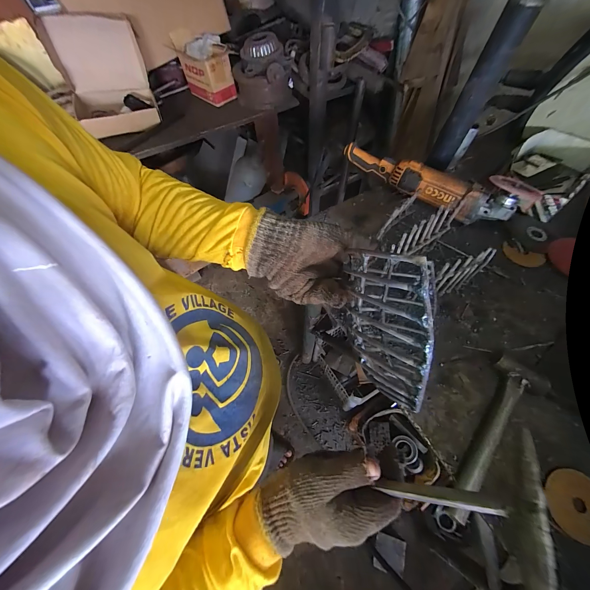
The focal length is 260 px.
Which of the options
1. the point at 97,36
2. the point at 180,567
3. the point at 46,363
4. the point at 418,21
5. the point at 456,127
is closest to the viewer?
the point at 46,363

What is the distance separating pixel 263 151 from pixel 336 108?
357mm

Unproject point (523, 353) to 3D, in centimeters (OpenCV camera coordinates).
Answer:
(37.0, 9.5, 42.3)

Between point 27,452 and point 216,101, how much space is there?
1.31m

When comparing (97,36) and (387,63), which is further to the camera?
(387,63)

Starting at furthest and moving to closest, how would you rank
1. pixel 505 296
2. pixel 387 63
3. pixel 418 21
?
pixel 387 63 → pixel 418 21 → pixel 505 296

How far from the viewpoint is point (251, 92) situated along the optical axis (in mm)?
1051

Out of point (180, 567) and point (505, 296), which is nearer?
point (180, 567)

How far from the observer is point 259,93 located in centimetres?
103.6

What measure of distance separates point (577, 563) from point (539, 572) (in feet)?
0.95

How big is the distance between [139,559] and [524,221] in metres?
0.75

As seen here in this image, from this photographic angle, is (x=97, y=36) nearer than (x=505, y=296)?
No

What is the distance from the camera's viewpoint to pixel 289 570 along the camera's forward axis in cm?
92.1

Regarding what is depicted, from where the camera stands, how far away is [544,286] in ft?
1.59

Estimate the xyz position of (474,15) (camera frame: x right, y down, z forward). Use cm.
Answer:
(56.5, -87.8, 82.3)

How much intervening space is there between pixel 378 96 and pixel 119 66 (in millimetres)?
990

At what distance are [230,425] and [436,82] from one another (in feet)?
3.85

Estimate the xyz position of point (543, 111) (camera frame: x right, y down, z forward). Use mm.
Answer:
(564, -416, 594)

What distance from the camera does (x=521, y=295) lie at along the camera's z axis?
48.0 cm

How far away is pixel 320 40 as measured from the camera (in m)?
0.87

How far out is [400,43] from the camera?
0.95 metres

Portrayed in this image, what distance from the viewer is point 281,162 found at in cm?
138.0

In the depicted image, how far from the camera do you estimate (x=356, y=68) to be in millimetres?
1031
